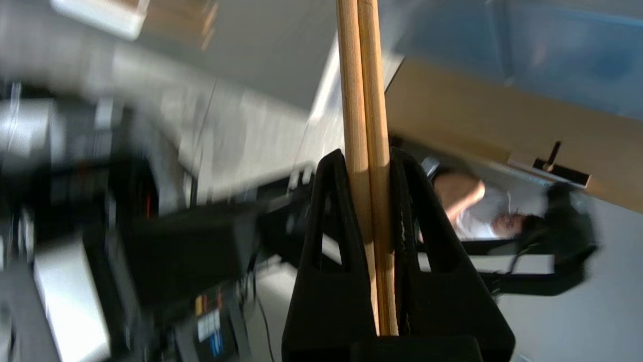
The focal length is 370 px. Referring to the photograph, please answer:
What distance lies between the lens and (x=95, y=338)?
1.511ft

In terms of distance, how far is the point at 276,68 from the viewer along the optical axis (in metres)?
0.34

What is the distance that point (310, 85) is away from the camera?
31.7cm

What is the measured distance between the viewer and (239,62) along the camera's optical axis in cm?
35.5

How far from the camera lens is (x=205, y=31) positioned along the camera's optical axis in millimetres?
377

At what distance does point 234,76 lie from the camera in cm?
35.7

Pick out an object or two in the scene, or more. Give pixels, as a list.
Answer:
- person [479, 210]

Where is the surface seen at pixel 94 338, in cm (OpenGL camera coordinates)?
(-28.1, -19.5, -45.9)

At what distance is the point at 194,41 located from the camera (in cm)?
38.6

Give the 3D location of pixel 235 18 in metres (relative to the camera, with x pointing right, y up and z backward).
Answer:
(-0.085, 0.159, -0.360)

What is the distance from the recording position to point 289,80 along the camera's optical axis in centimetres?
32.8

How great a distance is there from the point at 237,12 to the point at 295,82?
104mm
